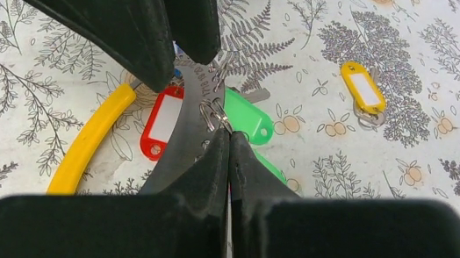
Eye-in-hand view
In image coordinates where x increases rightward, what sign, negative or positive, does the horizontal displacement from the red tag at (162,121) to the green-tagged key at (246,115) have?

positive

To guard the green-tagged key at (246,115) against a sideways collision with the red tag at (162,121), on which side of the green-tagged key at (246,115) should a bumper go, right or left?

left

